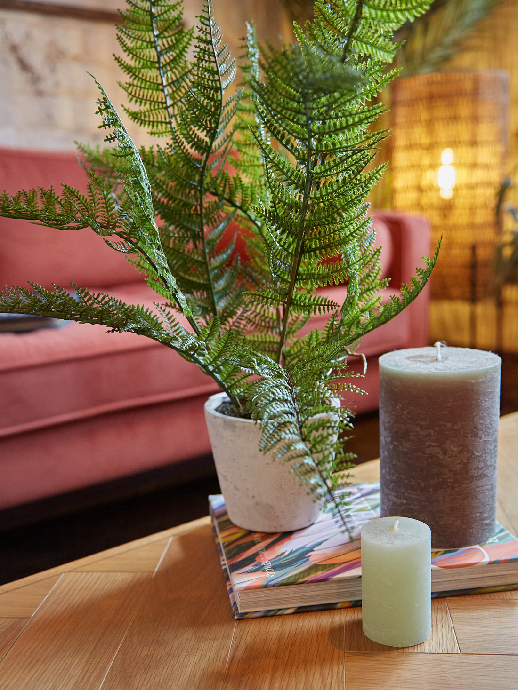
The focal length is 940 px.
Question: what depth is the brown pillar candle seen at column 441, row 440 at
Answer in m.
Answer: about 0.865 m

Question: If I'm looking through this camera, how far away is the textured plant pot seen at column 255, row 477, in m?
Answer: about 0.896 m

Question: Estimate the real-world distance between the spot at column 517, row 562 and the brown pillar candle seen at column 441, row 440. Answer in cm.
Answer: about 13.3 cm

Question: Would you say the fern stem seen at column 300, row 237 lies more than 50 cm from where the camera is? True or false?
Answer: true

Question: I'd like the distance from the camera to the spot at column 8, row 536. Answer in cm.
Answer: about 113.3 cm

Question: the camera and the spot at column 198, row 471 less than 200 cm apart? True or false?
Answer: true

